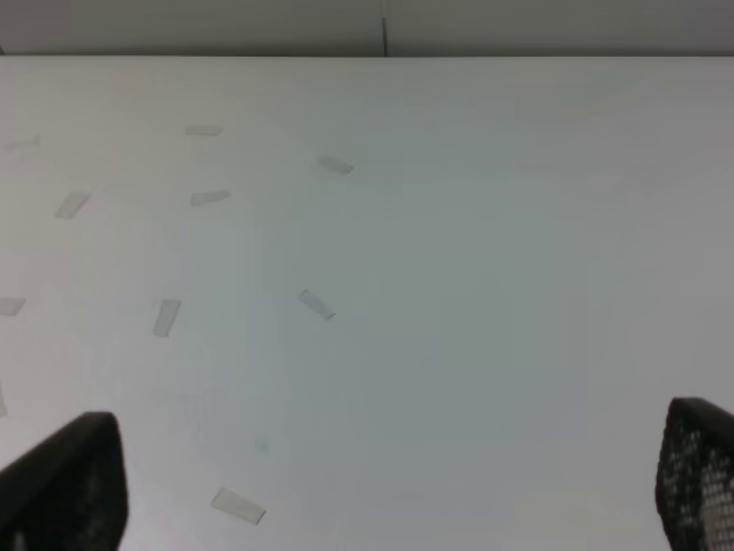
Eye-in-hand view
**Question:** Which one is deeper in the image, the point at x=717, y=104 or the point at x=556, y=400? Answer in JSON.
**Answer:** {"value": "point at x=717, y=104"}

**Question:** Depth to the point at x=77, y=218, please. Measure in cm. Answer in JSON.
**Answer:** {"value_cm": 52.8}

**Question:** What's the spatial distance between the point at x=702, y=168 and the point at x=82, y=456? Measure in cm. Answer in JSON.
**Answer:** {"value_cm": 52.1}

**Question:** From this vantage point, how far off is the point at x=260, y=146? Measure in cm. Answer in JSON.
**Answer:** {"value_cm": 57.3}

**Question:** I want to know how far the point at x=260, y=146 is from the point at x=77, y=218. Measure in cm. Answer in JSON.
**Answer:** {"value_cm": 15.0}

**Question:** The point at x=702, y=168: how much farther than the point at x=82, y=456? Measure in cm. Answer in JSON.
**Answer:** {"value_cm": 41.8}

